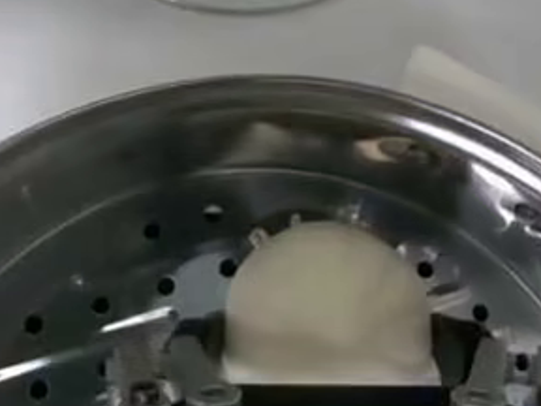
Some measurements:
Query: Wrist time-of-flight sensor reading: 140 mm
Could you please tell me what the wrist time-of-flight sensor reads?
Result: 140 mm
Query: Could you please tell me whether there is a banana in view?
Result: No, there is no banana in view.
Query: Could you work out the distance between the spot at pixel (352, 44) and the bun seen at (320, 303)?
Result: 27.2 centimetres
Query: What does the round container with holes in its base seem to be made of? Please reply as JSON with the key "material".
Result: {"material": "metal"}
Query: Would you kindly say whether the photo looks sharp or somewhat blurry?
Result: Somewhat blurry
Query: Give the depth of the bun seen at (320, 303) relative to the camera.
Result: 22.2 centimetres
